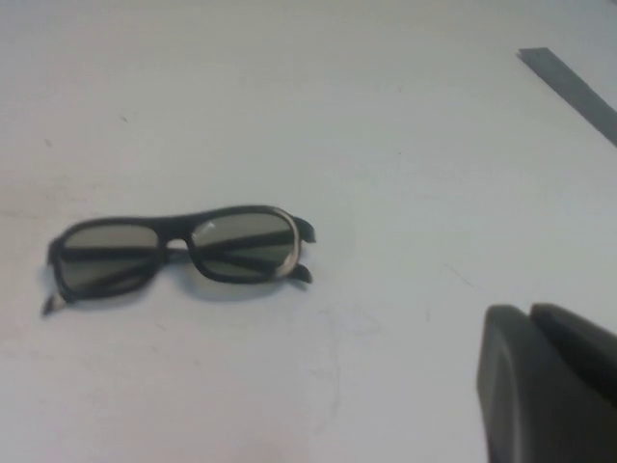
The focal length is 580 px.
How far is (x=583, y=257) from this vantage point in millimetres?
392

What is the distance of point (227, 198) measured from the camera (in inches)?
16.24

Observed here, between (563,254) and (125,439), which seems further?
(563,254)

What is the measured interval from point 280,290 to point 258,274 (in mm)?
17

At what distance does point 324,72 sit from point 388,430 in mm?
375

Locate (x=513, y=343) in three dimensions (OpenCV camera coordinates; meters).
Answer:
(0.034, 0.017, 0.097)

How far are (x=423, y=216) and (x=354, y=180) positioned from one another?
0.200 ft

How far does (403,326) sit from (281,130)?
21.6 cm

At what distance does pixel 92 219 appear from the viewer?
0.385 meters

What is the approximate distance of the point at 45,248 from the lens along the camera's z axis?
1.237 feet

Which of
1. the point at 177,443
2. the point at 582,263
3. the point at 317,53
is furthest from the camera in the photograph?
the point at 317,53

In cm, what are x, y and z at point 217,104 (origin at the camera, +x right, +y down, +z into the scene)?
(-7.7, -12.1, 50.7)

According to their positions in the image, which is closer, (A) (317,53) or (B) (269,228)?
(B) (269,228)

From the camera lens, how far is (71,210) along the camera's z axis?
399 mm

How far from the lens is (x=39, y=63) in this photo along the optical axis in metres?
0.552

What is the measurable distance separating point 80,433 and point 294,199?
210mm

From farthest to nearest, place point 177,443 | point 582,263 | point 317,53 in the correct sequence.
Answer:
1. point 317,53
2. point 582,263
3. point 177,443

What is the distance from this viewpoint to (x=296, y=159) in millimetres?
456

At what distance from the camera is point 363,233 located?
39.9 centimetres

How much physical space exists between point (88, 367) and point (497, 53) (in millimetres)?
507

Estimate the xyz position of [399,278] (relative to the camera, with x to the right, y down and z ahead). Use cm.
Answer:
(5.9, 2.2, 36.9)

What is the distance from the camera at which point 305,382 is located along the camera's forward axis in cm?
30.9

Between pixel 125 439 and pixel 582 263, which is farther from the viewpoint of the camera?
pixel 582 263
